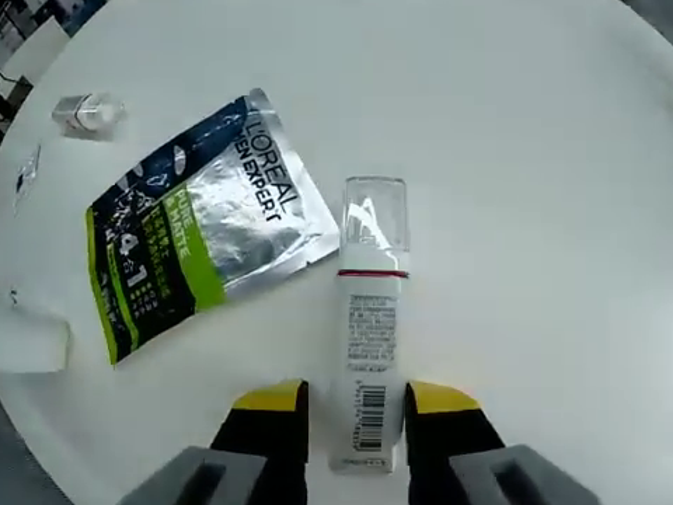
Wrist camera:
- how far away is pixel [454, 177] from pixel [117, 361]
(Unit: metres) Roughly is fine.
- It comes to 0.22 m.
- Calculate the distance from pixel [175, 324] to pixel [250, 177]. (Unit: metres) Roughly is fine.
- I'd say 0.08 m.
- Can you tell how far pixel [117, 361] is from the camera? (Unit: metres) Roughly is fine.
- That's 0.13 m.
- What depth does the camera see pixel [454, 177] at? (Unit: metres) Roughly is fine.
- Estimated at 0.14 m.
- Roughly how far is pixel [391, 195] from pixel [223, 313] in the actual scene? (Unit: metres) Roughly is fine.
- Around 0.09 m.
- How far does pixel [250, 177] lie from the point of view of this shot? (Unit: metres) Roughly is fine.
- 0.15 m, roughly.
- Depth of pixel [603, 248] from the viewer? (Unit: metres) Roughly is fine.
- I'd say 0.12 m.
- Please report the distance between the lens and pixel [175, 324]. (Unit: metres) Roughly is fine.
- I'd estimate 0.13 m.
